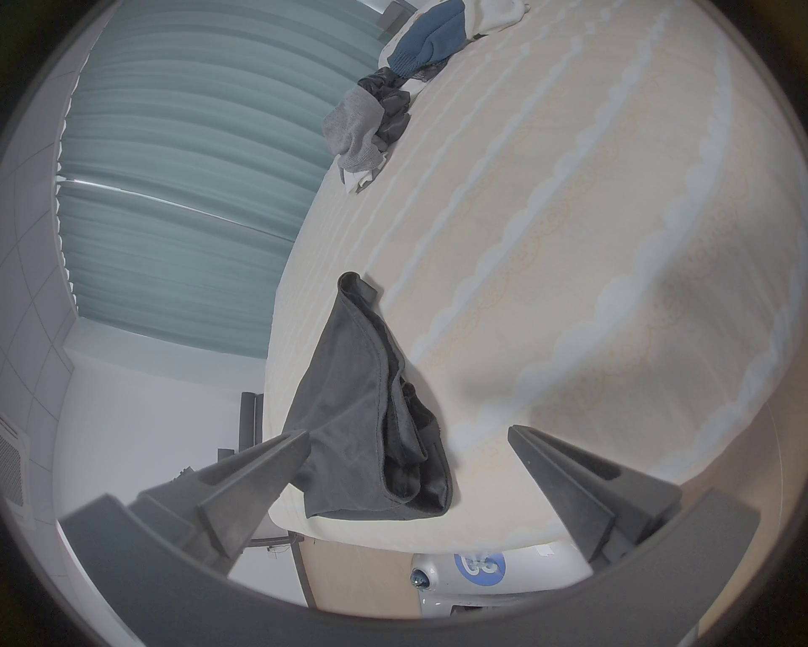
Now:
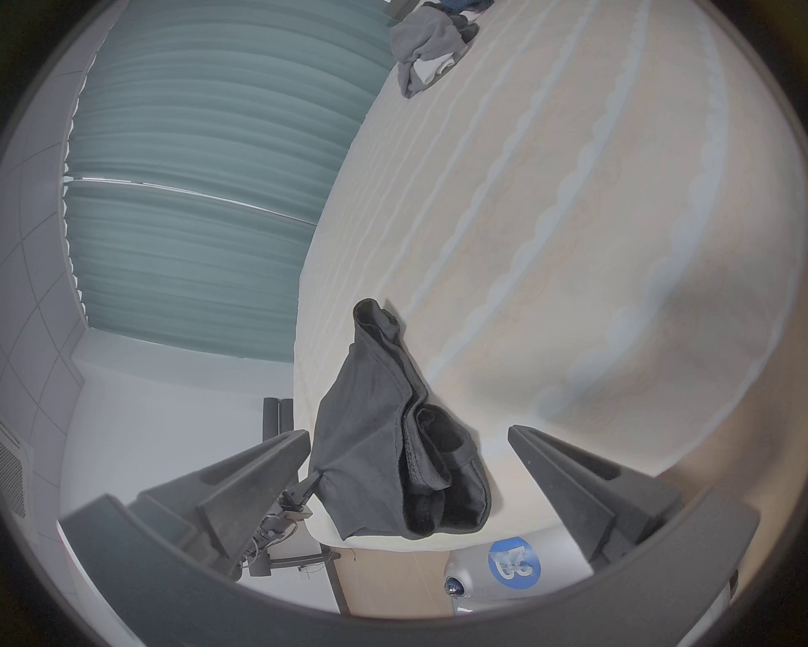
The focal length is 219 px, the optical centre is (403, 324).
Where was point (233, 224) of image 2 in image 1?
[216, 235]
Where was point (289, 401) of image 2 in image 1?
[263, 395]
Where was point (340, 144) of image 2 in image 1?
[319, 165]
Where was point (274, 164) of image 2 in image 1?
[255, 182]
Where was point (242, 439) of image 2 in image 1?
[221, 432]
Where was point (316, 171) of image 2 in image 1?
[294, 191]
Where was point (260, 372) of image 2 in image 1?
[238, 367]
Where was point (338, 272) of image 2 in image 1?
[290, 338]
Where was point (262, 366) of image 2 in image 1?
[240, 362]
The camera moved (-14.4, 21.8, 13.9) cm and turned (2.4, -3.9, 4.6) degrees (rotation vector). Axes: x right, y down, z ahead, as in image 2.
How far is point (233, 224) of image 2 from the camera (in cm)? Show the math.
Same point in image 1: (216, 235)
Lens distortion: too large to triangulate
Depth ~ 125.1 cm
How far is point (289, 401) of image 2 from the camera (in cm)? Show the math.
Same point in image 1: (263, 395)
Lens distortion: too large to triangulate
Depth ~ 207.4 cm
